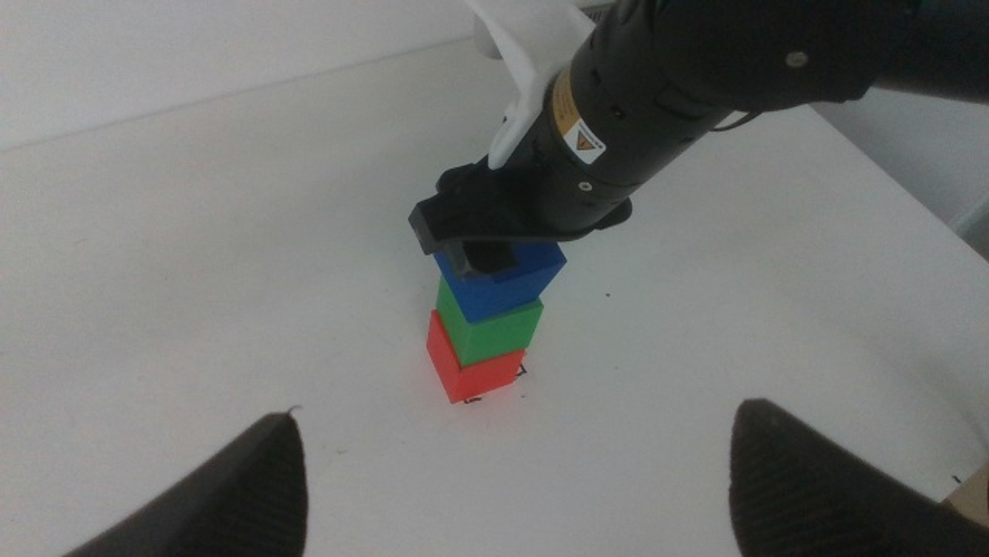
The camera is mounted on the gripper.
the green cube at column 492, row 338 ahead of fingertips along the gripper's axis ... 288 millimetres.
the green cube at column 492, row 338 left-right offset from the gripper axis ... 5 millimetres left.
